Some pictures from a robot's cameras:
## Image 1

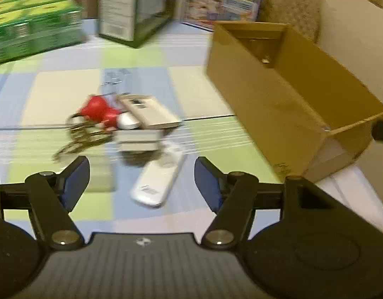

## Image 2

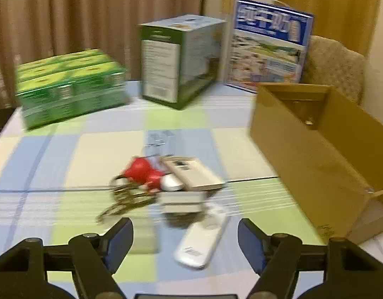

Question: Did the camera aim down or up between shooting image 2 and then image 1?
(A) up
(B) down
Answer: (B) down

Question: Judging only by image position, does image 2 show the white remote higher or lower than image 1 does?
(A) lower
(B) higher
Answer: (A) lower

